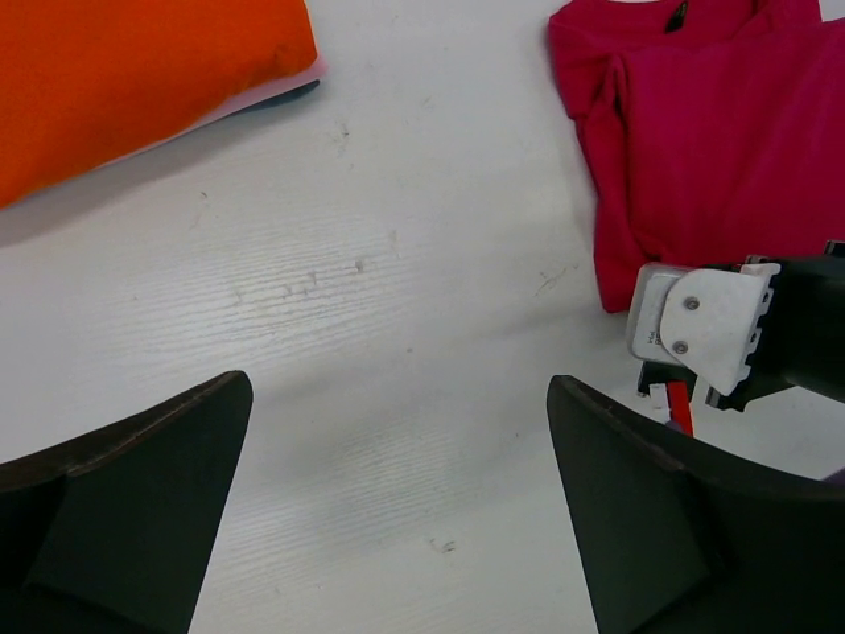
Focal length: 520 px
If I flick the orange cloth @ 103,78 sideways toward whichever left-or-right border of the image is farthest, does it go left or right?
right
If the red cloth @ 696,126 were shoved to the left across the picture, would it head toward the edge or the middle?
the middle
Would the orange cloth @ 103,78 sit on the left once the photo is rotated through 180 degrees?
no
